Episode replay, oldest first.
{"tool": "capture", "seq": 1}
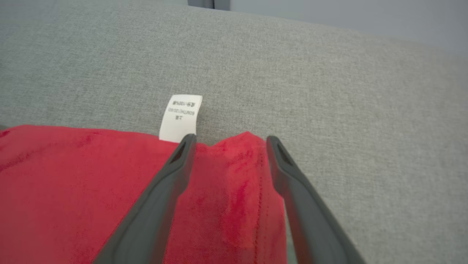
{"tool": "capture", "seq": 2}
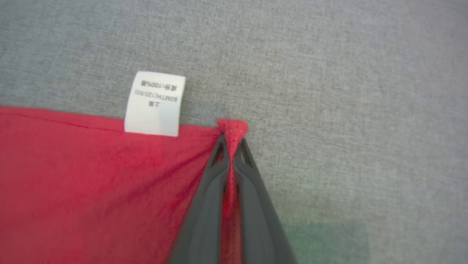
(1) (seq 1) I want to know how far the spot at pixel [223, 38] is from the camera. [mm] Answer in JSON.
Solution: {"value_mm": 174}
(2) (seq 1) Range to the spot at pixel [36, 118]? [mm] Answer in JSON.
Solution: {"value_mm": 132}
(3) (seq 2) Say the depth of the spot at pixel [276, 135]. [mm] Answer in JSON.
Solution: {"value_mm": 98}
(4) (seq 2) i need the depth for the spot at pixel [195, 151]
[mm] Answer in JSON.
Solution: {"value_mm": 91}
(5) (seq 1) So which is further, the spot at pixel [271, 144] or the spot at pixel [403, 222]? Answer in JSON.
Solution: {"value": "spot at pixel [403, 222]"}
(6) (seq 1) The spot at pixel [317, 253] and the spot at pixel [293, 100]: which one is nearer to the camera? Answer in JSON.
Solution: {"value": "spot at pixel [317, 253]"}
